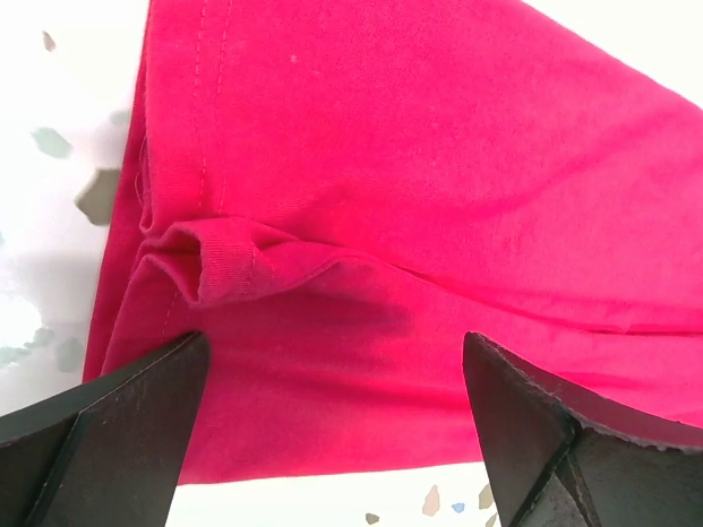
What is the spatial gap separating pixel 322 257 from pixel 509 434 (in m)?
0.08

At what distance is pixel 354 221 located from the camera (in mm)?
162

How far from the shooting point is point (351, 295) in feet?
0.55

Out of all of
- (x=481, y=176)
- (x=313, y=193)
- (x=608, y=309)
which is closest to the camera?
(x=313, y=193)

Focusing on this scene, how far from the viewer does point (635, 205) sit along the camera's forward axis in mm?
222

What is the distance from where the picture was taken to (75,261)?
0.426 ft

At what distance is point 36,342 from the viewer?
13.1cm

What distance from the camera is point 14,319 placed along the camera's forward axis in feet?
0.42

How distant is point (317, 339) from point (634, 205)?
0.18 meters

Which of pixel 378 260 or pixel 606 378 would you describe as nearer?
pixel 378 260

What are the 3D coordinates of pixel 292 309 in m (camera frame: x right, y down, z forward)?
(-0.021, 0.017, 0.161)

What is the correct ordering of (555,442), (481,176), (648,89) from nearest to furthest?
(555,442), (481,176), (648,89)

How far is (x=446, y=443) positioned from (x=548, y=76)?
170mm

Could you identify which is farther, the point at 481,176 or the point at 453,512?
the point at 453,512

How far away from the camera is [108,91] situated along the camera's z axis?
0.12 m

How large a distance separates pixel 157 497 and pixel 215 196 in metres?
0.09

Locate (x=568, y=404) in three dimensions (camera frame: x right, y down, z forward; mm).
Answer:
(42, 27, 85)

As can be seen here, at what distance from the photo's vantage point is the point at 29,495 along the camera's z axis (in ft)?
0.22

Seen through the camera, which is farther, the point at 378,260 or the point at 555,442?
the point at 378,260

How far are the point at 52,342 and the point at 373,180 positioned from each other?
115 millimetres

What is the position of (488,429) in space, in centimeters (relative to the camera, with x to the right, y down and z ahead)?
(3.8, 4.6, 12.0)

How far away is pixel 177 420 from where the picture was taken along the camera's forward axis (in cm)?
12.2

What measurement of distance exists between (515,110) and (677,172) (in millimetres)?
119
